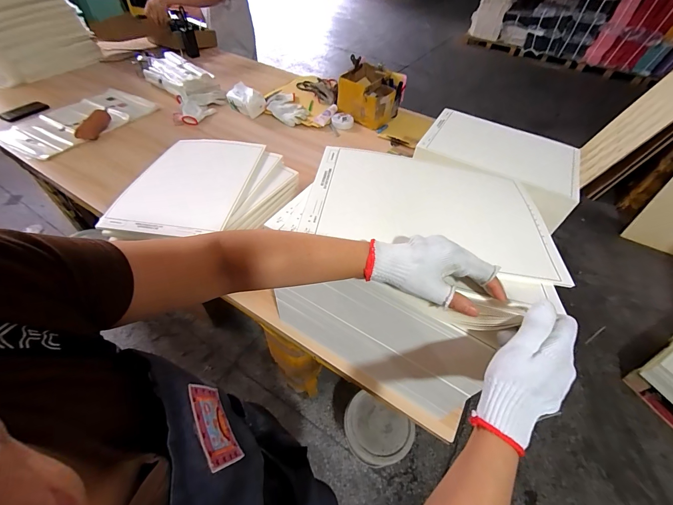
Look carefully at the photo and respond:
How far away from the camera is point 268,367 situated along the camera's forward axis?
1433 millimetres

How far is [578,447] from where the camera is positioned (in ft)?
4.236

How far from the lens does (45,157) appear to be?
1.007m

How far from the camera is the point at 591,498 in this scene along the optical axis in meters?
1.171

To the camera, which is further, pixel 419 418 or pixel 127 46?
pixel 127 46

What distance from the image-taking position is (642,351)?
5.083 ft

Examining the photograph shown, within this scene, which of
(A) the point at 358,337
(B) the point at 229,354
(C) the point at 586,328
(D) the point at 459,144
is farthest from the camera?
(C) the point at 586,328

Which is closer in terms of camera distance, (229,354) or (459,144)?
(459,144)

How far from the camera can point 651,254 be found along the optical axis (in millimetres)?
2041

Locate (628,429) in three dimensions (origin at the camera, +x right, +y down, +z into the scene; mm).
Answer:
(1287, 781, 1332)

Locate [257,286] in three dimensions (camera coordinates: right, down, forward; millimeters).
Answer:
(-103, 45, 395)

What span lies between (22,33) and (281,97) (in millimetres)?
1064

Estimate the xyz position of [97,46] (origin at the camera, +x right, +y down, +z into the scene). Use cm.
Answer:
(-122.2, -105.6, 154.7)

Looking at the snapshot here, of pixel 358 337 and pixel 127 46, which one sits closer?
pixel 358 337

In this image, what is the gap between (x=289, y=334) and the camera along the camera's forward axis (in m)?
0.676

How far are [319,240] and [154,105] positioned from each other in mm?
1330

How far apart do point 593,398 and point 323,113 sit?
1.821 meters

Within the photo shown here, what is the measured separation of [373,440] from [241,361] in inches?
27.61

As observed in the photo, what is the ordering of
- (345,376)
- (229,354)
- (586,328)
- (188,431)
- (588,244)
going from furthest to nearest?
(588,244) > (586,328) > (229,354) > (345,376) > (188,431)

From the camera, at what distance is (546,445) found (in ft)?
4.236

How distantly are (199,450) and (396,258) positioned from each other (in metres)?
0.271

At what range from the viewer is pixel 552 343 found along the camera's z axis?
296 mm

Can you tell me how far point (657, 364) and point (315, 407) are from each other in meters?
1.558
